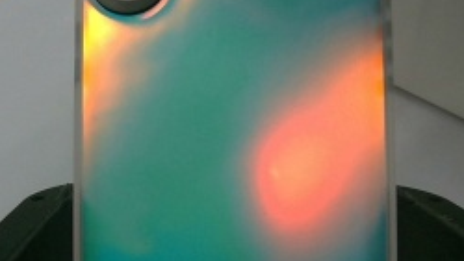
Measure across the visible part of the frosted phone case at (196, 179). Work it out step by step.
True size ~ 6.0 cm
Edge pixels: (78, 179), (385, 179)
Size in pixels = 385 - 78 = 307 px
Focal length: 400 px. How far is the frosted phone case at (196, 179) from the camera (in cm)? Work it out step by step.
Depth = focal length * true size / size in pixels = 400 * 6.0 / 307 = 7.8 cm
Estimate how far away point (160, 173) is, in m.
0.08
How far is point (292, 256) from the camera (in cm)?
8.0
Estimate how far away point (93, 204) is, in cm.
7.9
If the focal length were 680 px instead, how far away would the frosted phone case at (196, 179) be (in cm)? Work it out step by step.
Depth = focal length * true size / size in pixels = 680 * 6.0 / 307 = 13.3 cm
